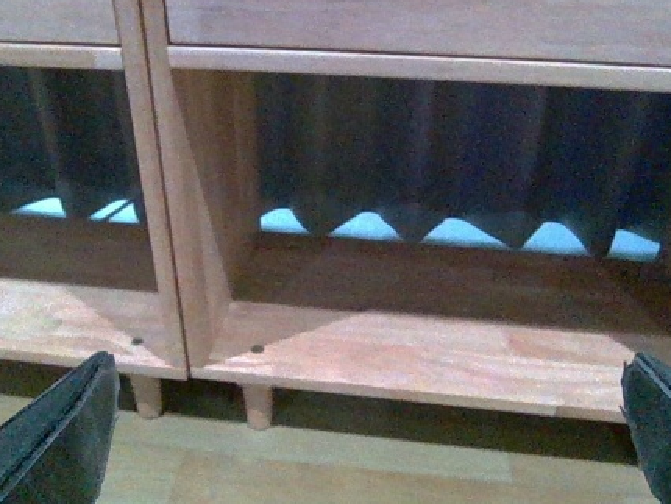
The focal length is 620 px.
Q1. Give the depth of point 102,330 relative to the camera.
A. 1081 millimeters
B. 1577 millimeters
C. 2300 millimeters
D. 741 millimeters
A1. D

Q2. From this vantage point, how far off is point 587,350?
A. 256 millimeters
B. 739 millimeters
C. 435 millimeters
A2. B

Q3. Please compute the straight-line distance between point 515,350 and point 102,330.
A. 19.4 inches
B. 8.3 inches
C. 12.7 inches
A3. A

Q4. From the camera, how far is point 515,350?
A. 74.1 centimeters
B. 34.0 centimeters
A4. A

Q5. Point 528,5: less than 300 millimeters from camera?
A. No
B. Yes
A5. A

